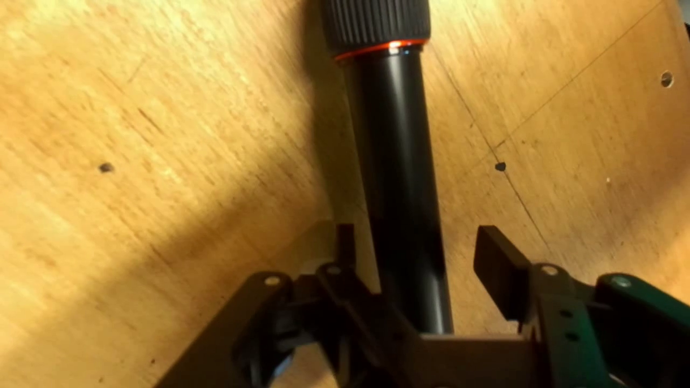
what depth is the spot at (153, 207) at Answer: The distance between the lens and the spot at (153, 207) is 156 millimeters.
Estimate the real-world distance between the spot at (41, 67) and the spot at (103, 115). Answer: The distance of the spot at (41, 67) from the spot at (103, 115) is about 24 millimeters.
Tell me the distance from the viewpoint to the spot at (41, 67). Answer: Looking through the camera, the spot at (41, 67) is about 137 millimeters away.
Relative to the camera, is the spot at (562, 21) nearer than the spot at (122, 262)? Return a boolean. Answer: false
